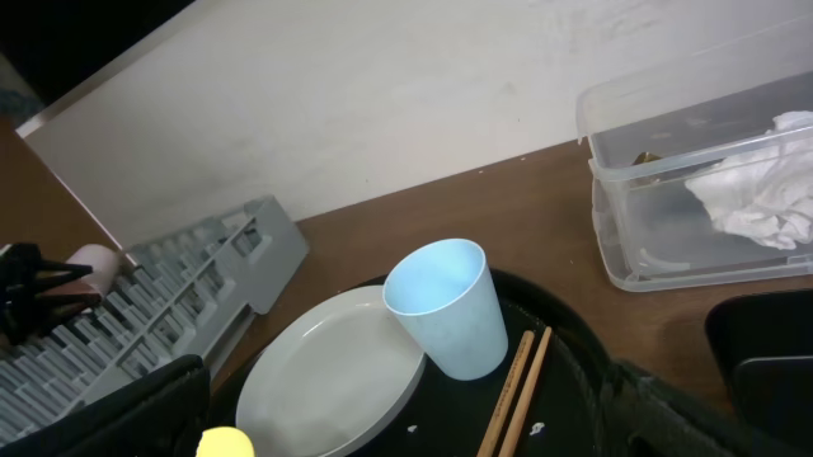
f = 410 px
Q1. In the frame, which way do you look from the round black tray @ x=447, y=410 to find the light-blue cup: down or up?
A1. up

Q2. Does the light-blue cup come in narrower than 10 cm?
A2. yes

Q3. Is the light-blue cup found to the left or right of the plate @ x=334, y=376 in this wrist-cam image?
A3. right

